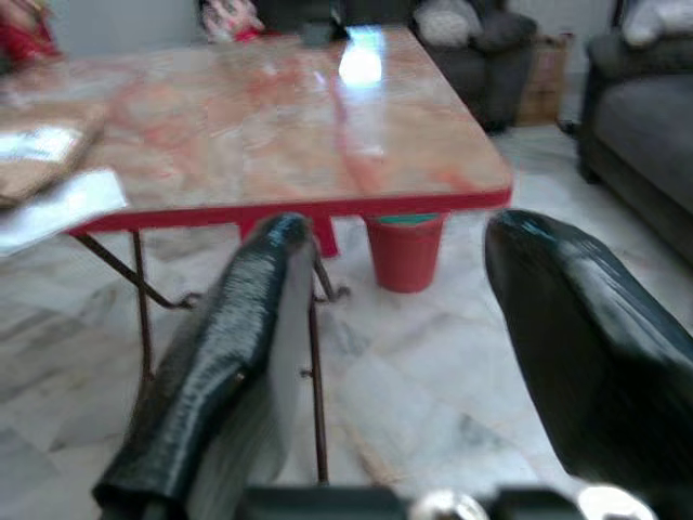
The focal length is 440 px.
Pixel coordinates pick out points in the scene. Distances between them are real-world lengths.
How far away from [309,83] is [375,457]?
0.738 m

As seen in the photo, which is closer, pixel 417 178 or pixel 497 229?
pixel 497 229

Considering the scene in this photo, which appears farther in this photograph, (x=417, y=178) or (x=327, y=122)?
(x=327, y=122)

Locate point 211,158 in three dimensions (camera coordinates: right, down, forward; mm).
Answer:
(-127, -95, 430)

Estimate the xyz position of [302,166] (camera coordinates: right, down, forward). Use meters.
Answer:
(-0.035, -0.080, 0.395)

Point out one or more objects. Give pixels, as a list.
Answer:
- red bucket (406, 250)

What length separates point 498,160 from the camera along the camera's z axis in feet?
1.223

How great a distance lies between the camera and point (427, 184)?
0.344m

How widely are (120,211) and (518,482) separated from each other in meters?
0.866

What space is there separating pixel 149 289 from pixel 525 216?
102.3 centimetres

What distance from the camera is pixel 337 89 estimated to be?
1.967 feet

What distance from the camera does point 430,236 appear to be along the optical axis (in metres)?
1.196

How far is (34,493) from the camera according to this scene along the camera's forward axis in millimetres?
912

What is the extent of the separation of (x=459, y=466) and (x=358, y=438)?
0.709 ft

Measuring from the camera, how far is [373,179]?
36.1 cm

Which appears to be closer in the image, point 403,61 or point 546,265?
point 546,265

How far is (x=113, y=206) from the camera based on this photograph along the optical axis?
0.364 m

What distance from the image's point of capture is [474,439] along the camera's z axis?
36.77 inches
